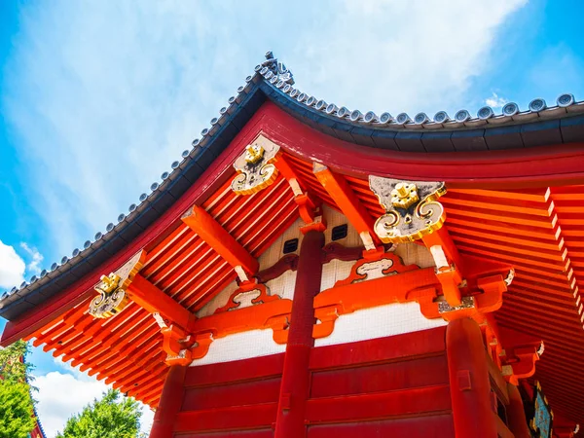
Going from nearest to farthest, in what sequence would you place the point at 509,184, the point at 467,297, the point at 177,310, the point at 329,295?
the point at 509,184 → the point at 467,297 → the point at 329,295 → the point at 177,310

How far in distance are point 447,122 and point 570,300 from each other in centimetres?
251

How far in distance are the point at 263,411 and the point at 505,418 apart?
10.5 feet

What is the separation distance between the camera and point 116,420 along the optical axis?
16312 mm

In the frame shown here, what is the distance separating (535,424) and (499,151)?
4.87 meters

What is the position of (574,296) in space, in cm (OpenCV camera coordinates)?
(295, 81, 494)

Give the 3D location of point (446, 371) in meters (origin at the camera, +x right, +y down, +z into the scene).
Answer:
(1.68, 1.65, 5.14)

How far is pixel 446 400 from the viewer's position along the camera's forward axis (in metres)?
4.93

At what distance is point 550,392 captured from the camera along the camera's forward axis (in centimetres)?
793

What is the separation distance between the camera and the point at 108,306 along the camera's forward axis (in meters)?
6.40

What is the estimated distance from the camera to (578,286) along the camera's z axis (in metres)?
4.98

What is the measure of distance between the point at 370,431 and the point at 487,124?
3440mm

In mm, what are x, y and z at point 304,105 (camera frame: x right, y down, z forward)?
(152, -1415, 5910)

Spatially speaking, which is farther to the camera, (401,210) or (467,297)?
(467,297)

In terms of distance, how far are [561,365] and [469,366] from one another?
2866mm

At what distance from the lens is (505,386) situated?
6383 mm

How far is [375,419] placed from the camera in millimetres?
5238

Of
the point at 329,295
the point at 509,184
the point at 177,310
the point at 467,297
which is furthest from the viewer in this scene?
the point at 177,310

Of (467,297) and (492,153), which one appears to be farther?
(467,297)

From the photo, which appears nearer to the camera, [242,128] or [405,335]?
[405,335]

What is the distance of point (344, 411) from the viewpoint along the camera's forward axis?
5.45m

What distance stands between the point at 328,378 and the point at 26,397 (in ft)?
50.7

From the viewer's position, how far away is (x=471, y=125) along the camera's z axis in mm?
4203
